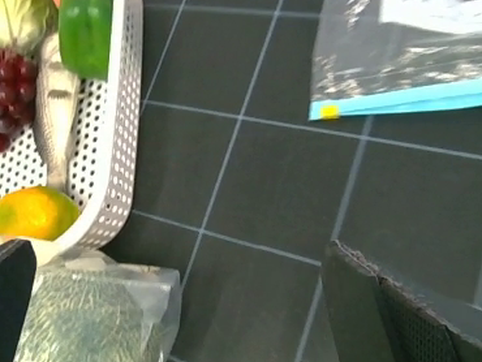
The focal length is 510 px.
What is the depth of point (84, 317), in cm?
33.2
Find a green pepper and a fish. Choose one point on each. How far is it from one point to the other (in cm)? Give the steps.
Green pepper: pixel (85, 18), depth: about 44.1 cm
Fish: pixel (59, 86), depth: about 49.9 cm
Difference in the image plane: about 5.9 cm
Depth difference = 49.9 - 44.1 = 5.8 cm
Distance = sqrt(difference in the image plane^2 + depth difference^2) = sqrt(5.9^2 + 5.8^2) = 8.3 cm
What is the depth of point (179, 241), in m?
0.447
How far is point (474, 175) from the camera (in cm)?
36.7
